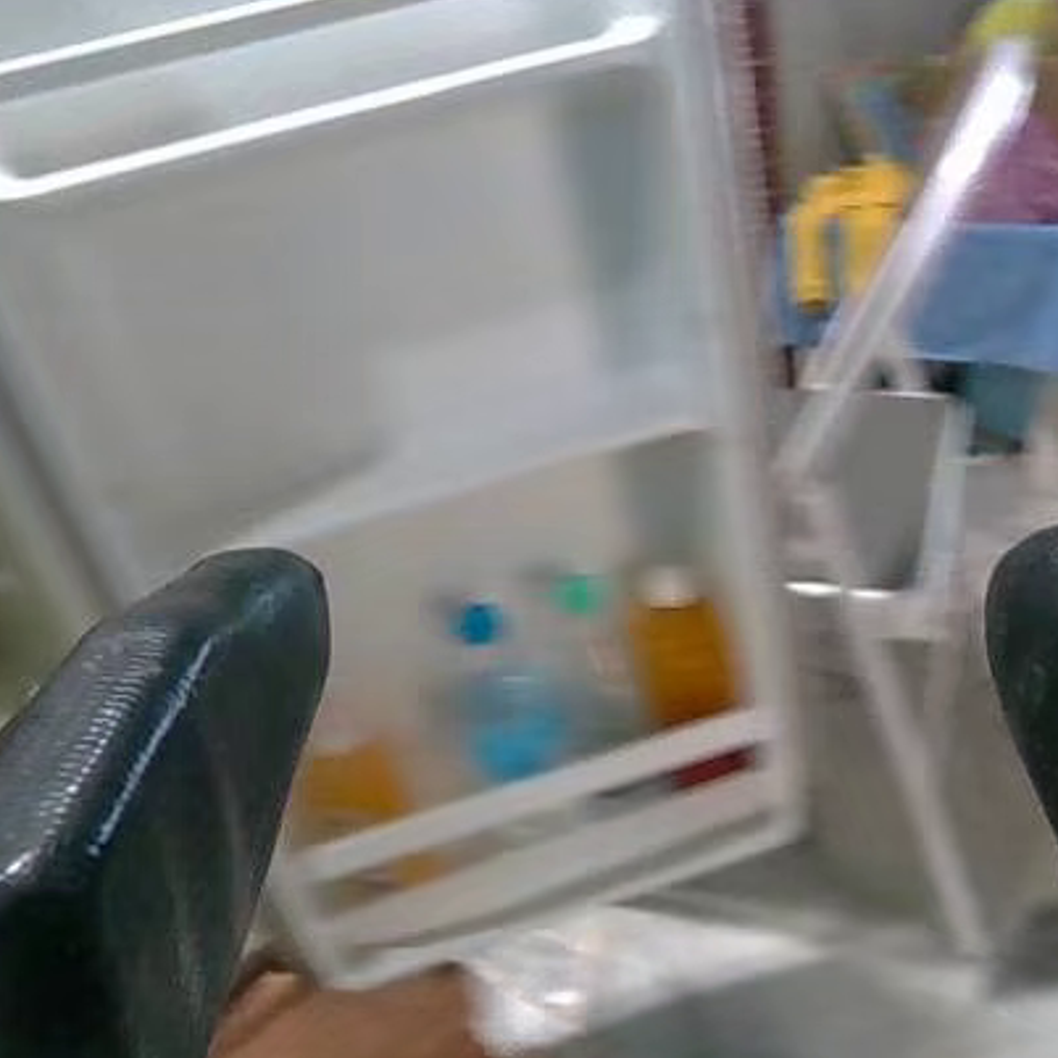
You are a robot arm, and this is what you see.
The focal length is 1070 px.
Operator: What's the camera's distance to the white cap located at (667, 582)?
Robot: ~27 inches.
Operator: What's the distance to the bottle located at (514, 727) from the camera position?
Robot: ~27 inches.
